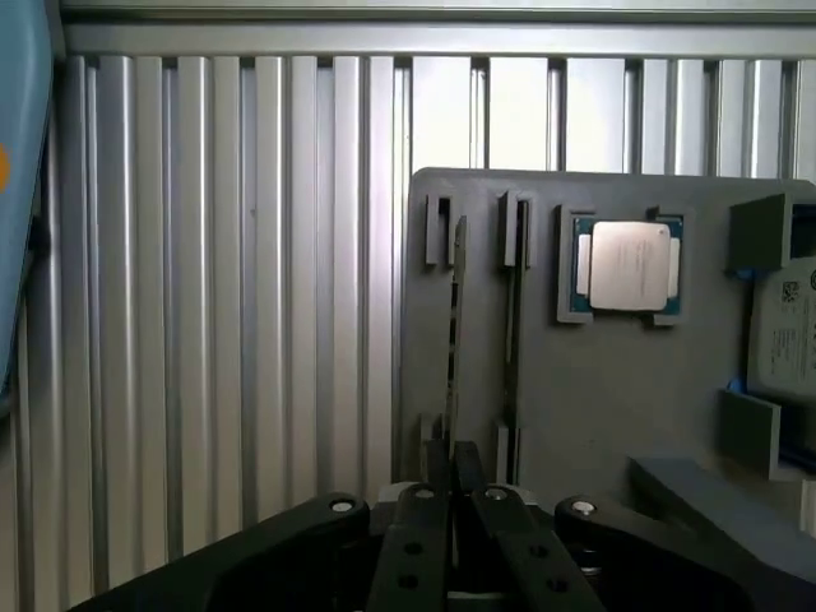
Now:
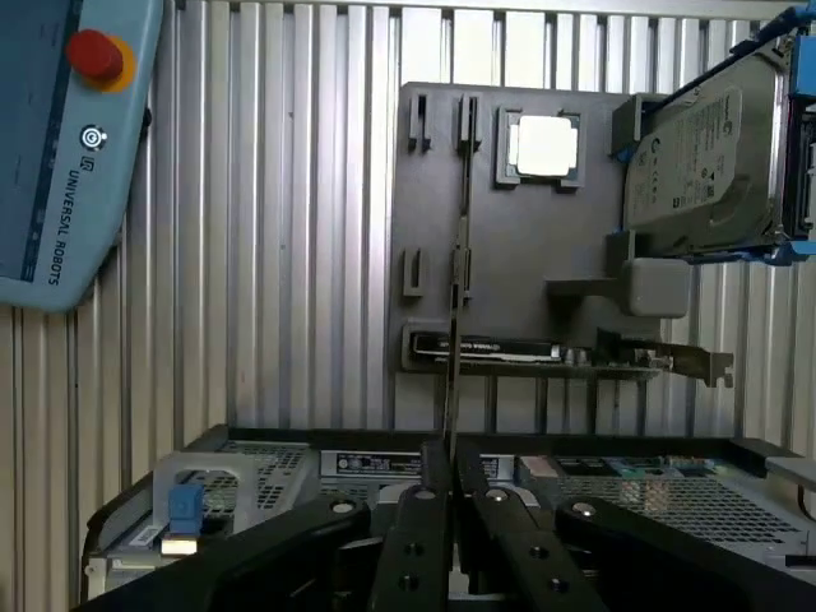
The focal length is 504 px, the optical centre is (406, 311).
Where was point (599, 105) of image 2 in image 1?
[712, 199]
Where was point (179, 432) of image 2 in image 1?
out of view
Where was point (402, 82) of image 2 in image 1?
[414, 165]
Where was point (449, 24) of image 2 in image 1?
[482, 77]
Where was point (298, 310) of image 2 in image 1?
[266, 498]
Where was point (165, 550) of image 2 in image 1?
out of view
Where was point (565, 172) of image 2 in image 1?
[661, 306]
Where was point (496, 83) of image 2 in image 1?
[553, 162]
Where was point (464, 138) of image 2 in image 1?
[510, 262]
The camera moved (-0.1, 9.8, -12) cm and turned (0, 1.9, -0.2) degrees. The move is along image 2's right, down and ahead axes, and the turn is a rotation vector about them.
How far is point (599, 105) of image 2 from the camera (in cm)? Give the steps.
Same point in image 1: (712, 199)
Lens distortion: small
Corrected for the turn = (712, 199) rotated by (0, -1.9, 0.2) degrees = (690, 202)
Shift in y = 202 - 105 = 97 px
Pixels from centre = 202 - 311 = -109 px
Depth = (focal length * move down - pixels from centre * move ahead) / shift = (504 * 9.8 - (-109) * (-12)) / 97 = (4939.2 - 1308) / 97 = 3631.2 / 97 = 37.4 cm
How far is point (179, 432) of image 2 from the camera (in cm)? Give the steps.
Same point in image 1: out of view, so can't triangulate
Depth by eye: about 37.7 cm
